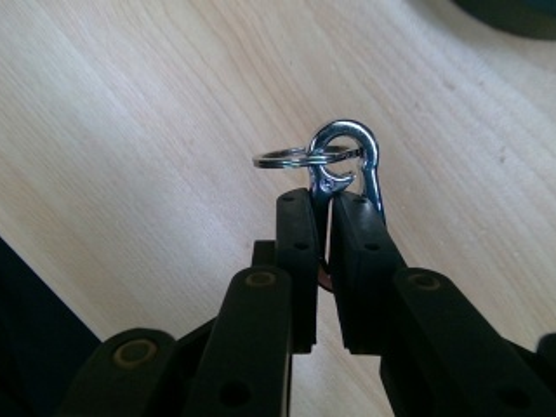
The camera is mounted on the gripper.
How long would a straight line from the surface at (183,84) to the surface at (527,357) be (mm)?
159mm
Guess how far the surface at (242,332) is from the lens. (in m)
0.061m
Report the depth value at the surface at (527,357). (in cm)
6.0cm
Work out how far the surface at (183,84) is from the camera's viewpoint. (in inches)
6.7in
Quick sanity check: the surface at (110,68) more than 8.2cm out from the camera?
Yes
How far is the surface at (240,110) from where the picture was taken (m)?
0.171m
